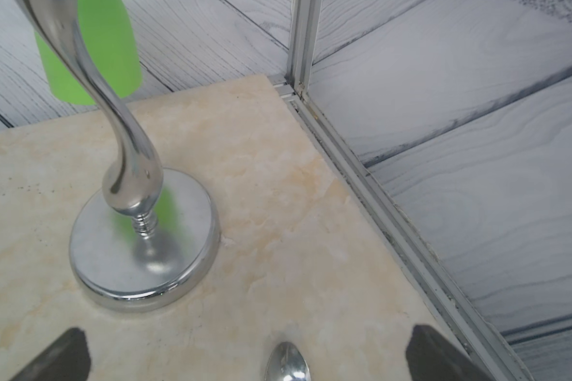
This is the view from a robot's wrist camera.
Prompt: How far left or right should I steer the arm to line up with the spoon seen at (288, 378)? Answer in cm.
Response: 2.8 cm right

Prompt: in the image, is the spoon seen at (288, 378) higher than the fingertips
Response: no

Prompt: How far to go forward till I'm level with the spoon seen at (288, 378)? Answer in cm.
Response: 8.5 cm

